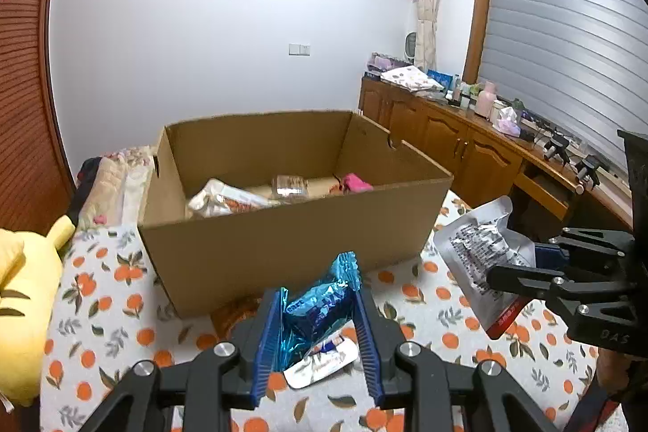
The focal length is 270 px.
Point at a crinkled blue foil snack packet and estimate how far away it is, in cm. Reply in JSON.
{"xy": [324, 305], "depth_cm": 11.7}
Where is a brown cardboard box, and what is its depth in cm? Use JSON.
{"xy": [208, 263], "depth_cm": 20.6}
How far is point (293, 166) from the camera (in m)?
0.450
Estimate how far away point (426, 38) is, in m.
1.619
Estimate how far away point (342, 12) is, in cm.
167.1
